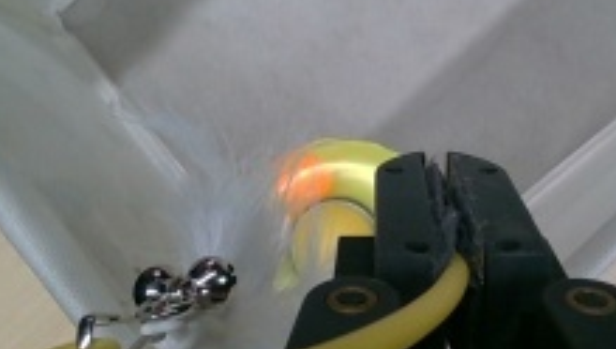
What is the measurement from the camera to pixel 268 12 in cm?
36.2

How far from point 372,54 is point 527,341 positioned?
288 millimetres

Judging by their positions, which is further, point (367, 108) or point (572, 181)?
point (367, 108)

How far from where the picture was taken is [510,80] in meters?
0.339

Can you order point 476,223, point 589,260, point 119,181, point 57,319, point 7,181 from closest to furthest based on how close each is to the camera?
1. point 476,223
2. point 589,260
3. point 7,181
4. point 119,181
5. point 57,319

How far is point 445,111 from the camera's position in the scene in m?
0.344

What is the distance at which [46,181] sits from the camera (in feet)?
0.683

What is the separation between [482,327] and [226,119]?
0.295 m

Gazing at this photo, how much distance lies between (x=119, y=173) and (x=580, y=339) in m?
0.254

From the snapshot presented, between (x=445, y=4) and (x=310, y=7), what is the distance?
7.9cm

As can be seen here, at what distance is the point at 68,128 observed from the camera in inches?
10.82

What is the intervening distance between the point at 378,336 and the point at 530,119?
29.8 centimetres

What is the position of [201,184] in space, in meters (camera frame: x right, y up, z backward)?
(-0.060, -0.006, -0.360)

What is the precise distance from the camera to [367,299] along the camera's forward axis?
0.254ft

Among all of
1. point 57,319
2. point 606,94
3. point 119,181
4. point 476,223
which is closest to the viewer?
point 476,223

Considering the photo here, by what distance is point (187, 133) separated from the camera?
1.195 ft

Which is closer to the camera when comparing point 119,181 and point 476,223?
point 476,223

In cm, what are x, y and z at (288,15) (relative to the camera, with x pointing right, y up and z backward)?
(-1.0, 9.3, -36.0)

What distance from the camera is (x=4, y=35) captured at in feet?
0.969

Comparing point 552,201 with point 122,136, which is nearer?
point 552,201

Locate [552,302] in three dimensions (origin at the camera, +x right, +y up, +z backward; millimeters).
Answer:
(29, -15, -70)

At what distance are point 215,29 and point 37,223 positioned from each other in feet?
0.700

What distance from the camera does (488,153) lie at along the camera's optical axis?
1.112ft
